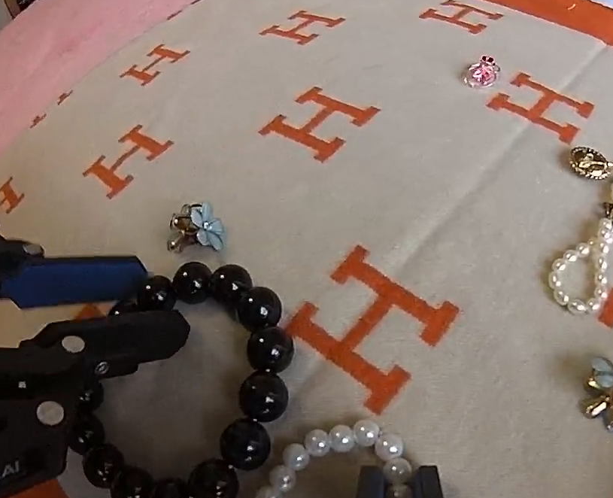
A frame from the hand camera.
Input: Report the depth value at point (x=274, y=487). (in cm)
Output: 12.0 centimetres
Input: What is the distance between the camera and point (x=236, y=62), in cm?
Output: 28.1 centimetres
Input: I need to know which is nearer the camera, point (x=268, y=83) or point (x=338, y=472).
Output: Point (x=338, y=472)
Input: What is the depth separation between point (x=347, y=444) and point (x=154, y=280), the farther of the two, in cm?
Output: 4.3 centimetres
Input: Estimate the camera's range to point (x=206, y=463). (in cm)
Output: 12.3 centimetres
